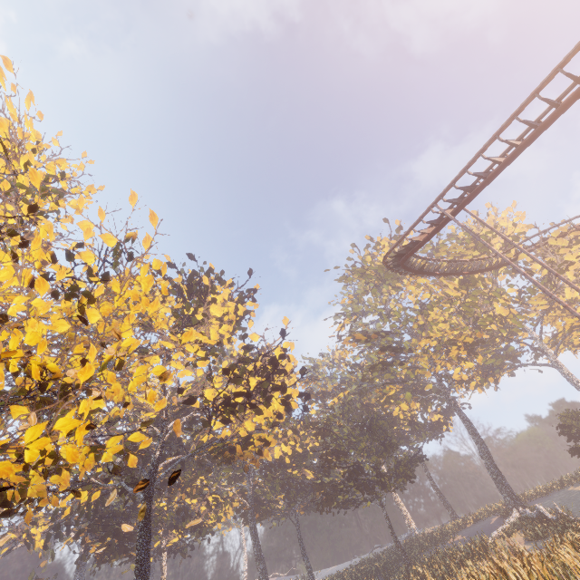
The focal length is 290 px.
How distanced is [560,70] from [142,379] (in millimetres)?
18902

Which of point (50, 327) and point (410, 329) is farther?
point (410, 329)

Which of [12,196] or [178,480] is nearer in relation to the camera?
[12,196]

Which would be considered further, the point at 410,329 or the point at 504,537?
the point at 410,329

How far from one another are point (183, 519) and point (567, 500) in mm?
41444

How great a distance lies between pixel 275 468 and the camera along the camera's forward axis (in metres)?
43.7

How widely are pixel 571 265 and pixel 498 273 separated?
29.8 ft

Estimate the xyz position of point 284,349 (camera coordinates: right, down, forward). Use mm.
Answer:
(-511, 5149, 25156)

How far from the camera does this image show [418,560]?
31.9 m

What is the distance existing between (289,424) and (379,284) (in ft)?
87.1

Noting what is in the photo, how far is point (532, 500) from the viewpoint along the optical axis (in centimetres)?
3656

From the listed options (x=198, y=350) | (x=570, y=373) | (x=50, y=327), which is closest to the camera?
(x=50, y=327)

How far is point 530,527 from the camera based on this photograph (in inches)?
953

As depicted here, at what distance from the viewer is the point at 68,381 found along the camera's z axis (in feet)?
30.7

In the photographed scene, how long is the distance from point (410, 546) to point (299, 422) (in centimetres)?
2172

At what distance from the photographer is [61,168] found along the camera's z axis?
11844mm

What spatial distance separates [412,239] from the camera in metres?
19.5

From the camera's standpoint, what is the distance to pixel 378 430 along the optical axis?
133 ft

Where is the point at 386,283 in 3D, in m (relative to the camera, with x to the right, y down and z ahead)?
(15.15, -1.07, 45.53)

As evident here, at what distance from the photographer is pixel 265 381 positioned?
2380cm

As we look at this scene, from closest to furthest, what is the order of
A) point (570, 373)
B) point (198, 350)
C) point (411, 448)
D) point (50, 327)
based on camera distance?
point (50, 327)
point (198, 350)
point (570, 373)
point (411, 448)

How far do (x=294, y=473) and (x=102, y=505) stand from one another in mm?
24002

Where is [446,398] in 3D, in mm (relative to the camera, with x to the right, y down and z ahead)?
(21849, 15136, 40531)
